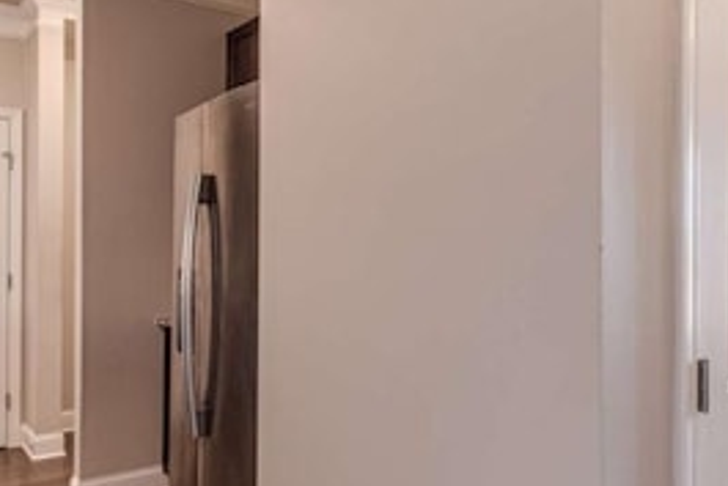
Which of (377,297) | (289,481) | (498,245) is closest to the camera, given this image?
(498,245)

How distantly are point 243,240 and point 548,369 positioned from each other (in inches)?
57.1

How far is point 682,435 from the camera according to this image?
1.11m

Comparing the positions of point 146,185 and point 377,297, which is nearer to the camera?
point 377,297

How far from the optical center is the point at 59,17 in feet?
15.9

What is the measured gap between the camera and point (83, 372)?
12.9ft

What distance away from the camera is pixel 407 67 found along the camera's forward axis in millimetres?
1484

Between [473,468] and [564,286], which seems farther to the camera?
[473,468]

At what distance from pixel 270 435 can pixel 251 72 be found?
2.13 m

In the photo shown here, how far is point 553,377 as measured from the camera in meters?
1.11

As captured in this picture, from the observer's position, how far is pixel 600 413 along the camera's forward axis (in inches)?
40.5

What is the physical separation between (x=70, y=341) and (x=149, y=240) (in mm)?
1250

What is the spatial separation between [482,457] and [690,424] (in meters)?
0.38

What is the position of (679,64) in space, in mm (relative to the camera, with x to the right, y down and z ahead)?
(537, -304, 1116)

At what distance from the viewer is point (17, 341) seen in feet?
17.0

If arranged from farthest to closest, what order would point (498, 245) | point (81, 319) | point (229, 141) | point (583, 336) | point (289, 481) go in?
point (81, 319)
point (229, 141)
point (289, 481)
point (498, 245)
point (583, 336)

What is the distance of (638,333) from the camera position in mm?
1071

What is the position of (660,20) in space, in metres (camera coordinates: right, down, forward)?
(0.50, -0.37, 1.11)

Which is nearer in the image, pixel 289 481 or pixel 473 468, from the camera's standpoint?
pixel 473 468

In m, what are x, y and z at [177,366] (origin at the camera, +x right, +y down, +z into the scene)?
(-0.65, 0.47, 2.88)

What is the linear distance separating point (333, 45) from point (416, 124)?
420 millimetres

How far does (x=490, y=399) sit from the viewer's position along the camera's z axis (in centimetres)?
126

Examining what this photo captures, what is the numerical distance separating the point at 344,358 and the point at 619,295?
2.66ft
